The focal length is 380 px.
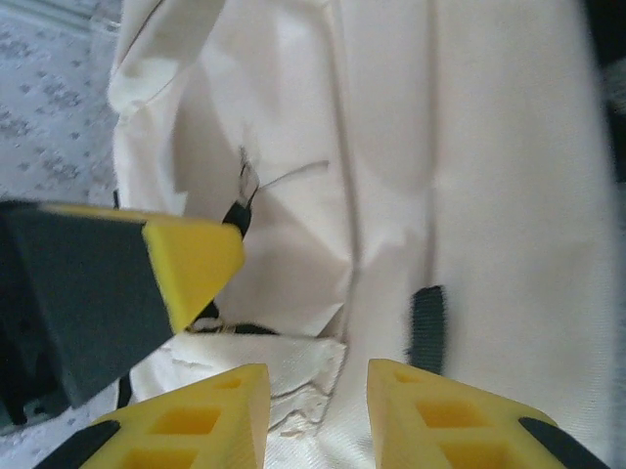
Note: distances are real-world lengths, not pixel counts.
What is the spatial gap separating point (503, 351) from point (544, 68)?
7.6 cm

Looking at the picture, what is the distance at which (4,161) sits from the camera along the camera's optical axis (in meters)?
0.548

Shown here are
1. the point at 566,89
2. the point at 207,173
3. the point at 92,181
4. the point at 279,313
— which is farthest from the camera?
the point at 92,181

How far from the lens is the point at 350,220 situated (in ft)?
0.432

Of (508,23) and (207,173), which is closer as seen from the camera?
(508,23)

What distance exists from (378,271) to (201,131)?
11.3 cm

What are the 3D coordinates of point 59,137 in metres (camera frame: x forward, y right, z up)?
(0.591, -0.399, 0.153)

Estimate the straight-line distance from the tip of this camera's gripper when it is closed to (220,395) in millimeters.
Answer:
28

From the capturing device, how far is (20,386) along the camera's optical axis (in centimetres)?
10.7

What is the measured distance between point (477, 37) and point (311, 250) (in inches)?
3.35

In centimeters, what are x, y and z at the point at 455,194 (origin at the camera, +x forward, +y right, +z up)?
(11.1, 4.1, 1.2)

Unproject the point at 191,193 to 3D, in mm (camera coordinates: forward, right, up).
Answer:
(192, -62, 21)

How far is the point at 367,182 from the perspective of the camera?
0.130 m

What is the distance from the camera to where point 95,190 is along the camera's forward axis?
0.547 meters

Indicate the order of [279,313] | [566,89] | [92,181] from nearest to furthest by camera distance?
[566,89] → [279,313] → [92,181]

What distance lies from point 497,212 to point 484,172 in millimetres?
12

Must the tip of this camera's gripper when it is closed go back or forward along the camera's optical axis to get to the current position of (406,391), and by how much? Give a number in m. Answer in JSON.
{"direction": "back", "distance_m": 0.020}

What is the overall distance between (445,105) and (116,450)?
115 millimetres

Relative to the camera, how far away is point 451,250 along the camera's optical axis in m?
0.113

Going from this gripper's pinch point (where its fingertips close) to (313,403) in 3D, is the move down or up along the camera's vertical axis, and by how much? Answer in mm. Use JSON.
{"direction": "down", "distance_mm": 31}

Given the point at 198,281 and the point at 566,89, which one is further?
the point at 198,281

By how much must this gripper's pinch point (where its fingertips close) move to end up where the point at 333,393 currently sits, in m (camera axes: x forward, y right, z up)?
(0.055, 0.006, -0.026)

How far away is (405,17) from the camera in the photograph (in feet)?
0.370

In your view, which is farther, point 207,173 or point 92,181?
point 92,181

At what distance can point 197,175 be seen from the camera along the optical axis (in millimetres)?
188

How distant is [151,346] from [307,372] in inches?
2.34

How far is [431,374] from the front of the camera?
80 mm
